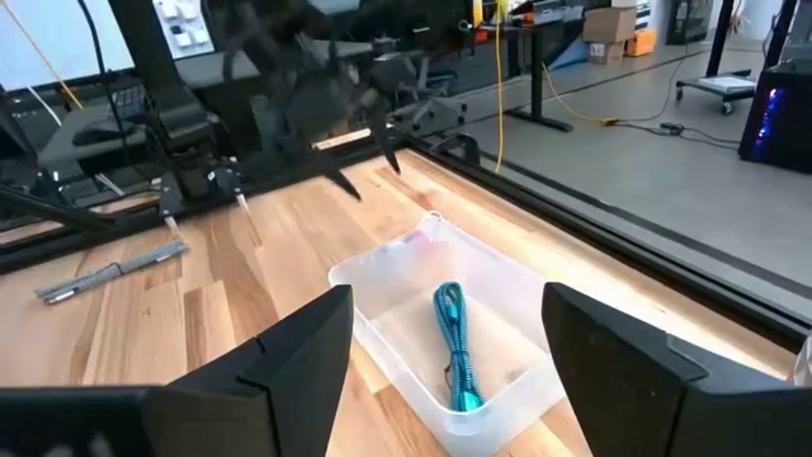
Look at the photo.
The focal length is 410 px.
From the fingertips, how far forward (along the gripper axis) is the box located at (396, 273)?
25.7 centimeters

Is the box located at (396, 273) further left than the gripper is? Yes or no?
yes

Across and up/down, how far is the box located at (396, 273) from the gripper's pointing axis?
left: 2.7 centimeters and down: 12.3 centimeters

